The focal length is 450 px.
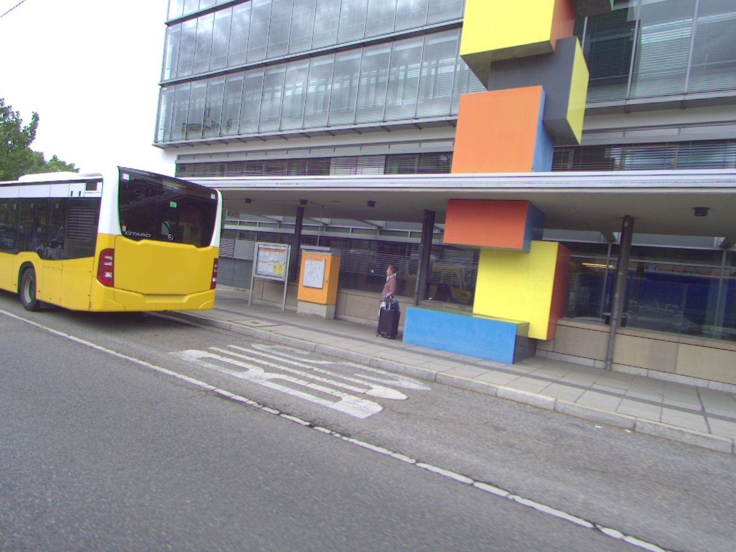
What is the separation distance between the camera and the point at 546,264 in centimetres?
960

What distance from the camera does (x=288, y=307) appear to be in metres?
14.7

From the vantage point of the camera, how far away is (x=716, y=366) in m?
8.64

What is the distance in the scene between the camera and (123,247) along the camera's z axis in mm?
8515

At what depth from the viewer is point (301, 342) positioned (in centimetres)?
900

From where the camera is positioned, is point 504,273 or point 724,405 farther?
point 504,273

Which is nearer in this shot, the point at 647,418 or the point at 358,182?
the point at 647,418

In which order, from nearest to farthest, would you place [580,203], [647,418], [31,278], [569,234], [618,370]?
1. [647,418]
2. [580,203]
3. [618,370]
4. [31,278]
5. [569,234]

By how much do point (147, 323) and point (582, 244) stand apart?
43.9 feet

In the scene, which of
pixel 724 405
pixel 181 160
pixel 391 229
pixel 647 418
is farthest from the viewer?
pixel 181 160

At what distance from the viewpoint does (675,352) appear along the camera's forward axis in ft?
29.5

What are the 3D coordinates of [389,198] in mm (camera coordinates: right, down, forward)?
(527, -1805, 11045)

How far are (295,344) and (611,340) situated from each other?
21.7ft

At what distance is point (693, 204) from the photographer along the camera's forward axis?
7.84 meters

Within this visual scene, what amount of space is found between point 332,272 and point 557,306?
19.9ft

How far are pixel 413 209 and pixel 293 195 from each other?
330cm

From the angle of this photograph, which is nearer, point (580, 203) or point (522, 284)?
point (580, 203)

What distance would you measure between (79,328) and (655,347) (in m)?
11.6

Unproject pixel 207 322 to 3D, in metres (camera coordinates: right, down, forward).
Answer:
(-3.76, 1.05, 10.67)

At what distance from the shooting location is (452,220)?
1010 centimetres

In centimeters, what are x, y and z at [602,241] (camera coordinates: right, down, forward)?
(696, -97, 1344)

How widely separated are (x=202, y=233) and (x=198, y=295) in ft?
4.22

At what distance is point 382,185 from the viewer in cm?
1032
